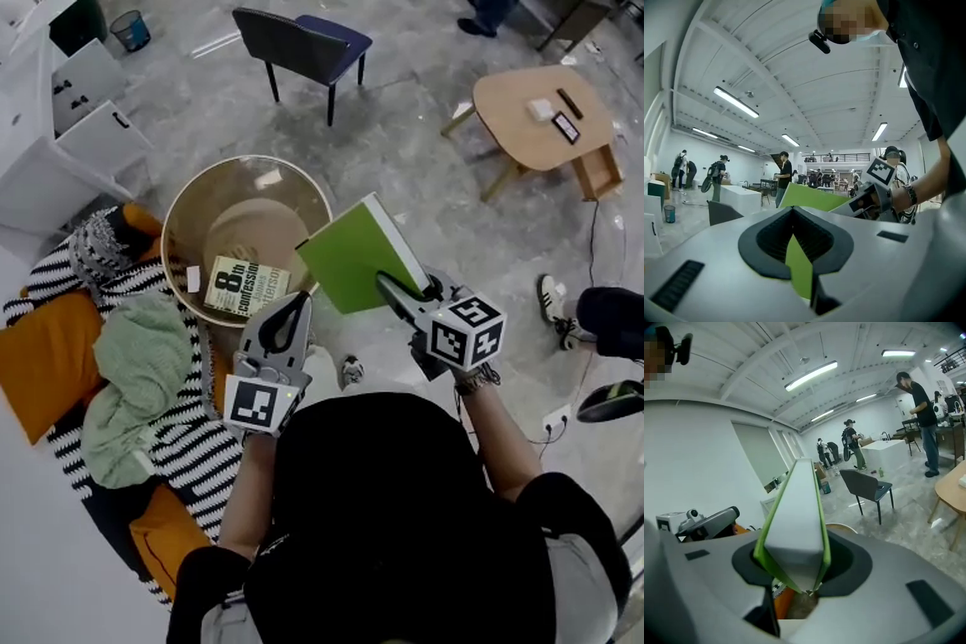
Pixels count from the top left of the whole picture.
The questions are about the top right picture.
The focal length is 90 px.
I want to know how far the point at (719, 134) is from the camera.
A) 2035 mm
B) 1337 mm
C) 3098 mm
C
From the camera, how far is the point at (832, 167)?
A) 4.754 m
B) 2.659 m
A
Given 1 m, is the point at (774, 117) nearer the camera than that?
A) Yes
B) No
B
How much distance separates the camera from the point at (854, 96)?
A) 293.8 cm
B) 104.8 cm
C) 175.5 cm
C
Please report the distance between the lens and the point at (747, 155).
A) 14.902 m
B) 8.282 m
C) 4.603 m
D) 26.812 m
C
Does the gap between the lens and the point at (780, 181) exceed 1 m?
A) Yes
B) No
A
